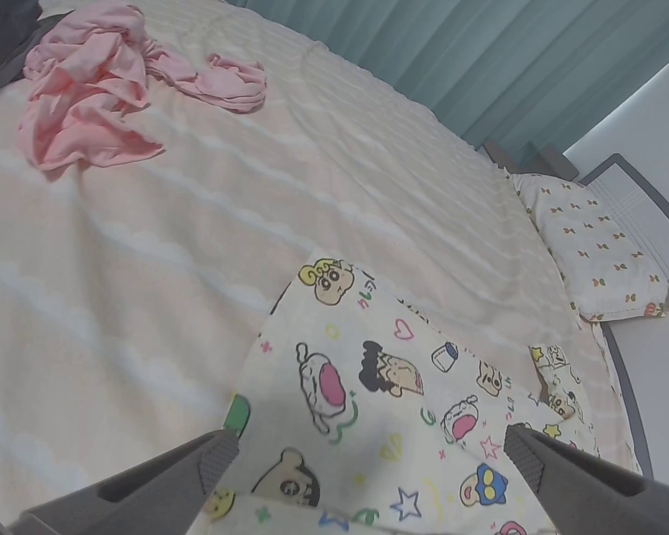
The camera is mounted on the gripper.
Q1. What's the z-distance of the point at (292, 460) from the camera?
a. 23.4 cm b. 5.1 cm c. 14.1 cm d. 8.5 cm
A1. c. 14.1 cm

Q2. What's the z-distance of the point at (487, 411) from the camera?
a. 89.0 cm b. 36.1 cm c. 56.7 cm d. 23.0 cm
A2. d. 23.0 cm

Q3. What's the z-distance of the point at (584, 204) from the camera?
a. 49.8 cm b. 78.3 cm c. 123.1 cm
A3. b. 78.3 cm

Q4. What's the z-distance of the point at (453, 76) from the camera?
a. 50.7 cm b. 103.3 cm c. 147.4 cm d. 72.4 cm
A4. b. 103.3 cm

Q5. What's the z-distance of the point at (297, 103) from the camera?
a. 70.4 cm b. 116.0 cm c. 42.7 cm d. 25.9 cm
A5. c. 42.7 cm

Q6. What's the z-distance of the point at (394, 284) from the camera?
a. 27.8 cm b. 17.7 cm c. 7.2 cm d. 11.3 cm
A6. a. 27.8 cm

